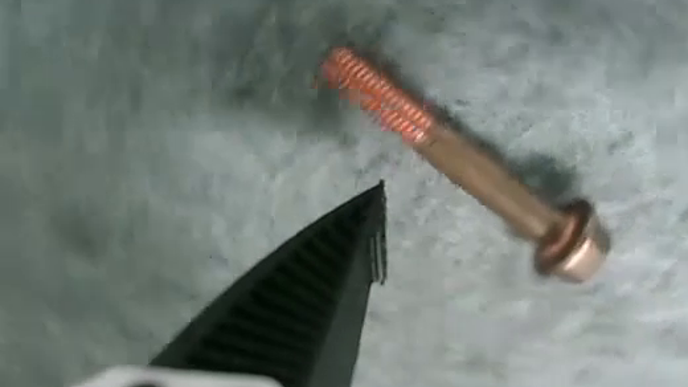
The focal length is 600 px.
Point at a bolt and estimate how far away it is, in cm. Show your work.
Position in the image: (463, 166)
Opposite edges: (357, 51), (597, 267)
Apparent size = √((597 - 357)² + (267 - 51)²) = 323 px
Physical size ≈ 7.0 cm
Distance from the camera = focal length × physical size / apparent size = 600 × 7.0 / 323 = 13.0 cm
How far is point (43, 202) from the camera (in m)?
0.138
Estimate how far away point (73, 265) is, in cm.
14.1
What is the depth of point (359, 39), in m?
0.130
